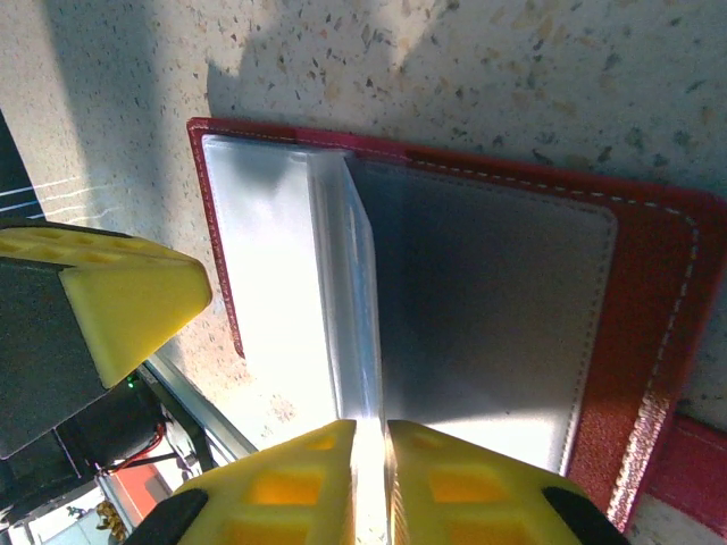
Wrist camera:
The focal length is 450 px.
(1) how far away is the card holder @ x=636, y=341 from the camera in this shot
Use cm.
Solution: approximately 7.3 cm
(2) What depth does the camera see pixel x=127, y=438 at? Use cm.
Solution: approximately 37.9 cm
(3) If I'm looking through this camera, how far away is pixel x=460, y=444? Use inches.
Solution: approximately 3.0 in
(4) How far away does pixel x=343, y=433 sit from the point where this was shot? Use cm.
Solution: approximately 8.2 cm
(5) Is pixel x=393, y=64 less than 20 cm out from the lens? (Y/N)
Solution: Y
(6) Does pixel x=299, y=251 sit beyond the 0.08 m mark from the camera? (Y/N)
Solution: Y
